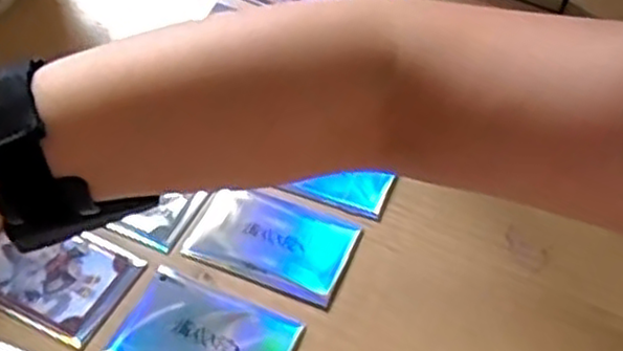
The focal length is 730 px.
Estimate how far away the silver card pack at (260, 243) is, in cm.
44.8
